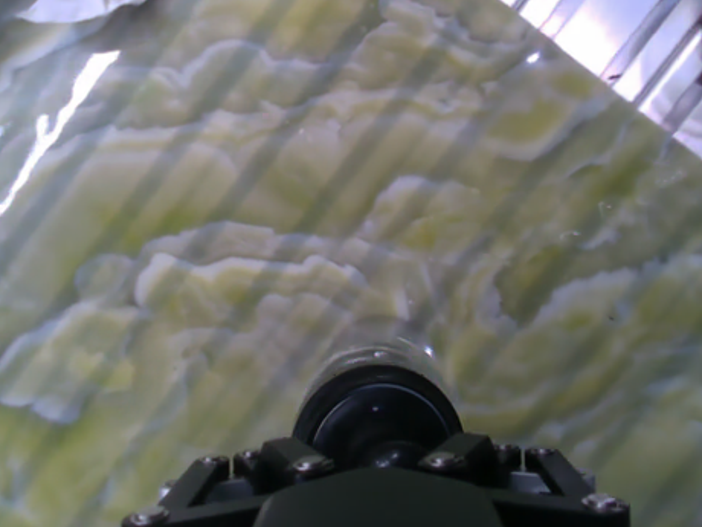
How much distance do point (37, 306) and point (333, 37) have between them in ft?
0.707

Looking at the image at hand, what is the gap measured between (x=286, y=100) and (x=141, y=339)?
15.1 centimetres

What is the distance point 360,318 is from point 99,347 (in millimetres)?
143

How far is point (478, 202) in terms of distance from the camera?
0.360 metres

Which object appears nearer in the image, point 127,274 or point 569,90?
point 569,90

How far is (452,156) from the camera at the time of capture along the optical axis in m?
0.360

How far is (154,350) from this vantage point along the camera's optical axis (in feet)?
1.254

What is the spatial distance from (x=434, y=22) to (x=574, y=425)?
0.225m

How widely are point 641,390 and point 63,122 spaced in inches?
13.34

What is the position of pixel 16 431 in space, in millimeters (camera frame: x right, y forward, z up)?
(-183, 392, -92)

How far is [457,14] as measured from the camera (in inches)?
13.94

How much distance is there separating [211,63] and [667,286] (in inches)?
10.52

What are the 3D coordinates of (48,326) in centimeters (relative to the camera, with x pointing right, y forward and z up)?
(-16.4, 38.7, -3.4)

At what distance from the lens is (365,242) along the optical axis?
36.7cm

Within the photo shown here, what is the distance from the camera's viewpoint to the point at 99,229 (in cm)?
38.0

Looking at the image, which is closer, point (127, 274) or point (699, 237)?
point (699, 237)

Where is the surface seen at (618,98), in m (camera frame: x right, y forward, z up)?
(0.139, 0.350, 0.085)

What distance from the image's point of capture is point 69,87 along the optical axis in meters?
0.376

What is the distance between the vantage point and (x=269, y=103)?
36.7 cm

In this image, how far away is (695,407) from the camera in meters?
0.357
